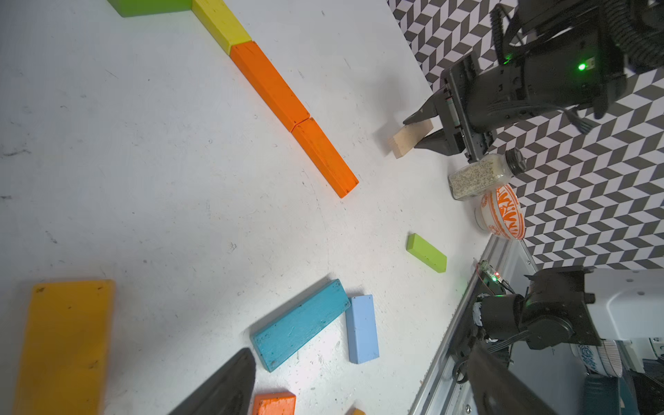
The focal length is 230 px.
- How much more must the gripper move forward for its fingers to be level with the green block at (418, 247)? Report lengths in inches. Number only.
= 8.4
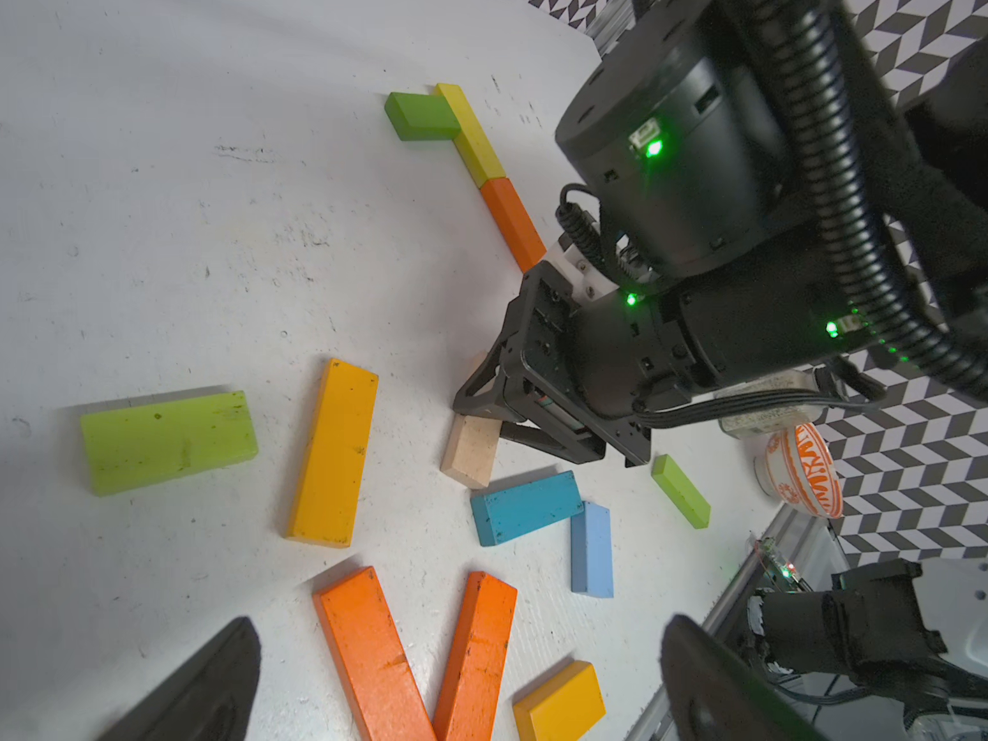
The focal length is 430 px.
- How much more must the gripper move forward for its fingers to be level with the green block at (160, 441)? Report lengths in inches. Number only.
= 3.4
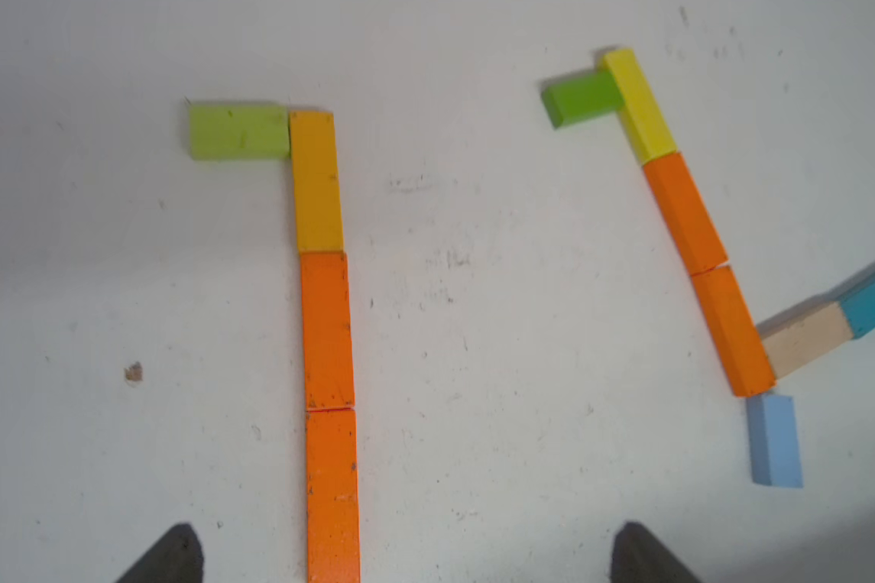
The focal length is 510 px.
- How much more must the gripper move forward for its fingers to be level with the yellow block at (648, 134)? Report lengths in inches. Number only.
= 12.8
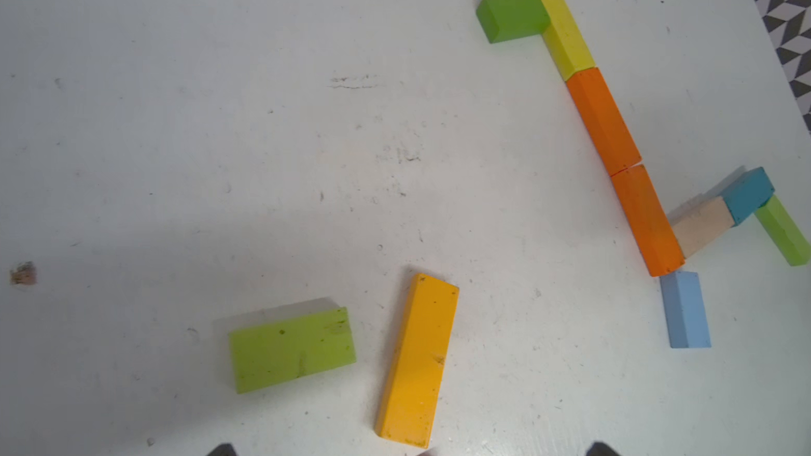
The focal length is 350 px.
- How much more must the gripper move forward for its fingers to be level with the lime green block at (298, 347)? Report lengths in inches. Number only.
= 3.1
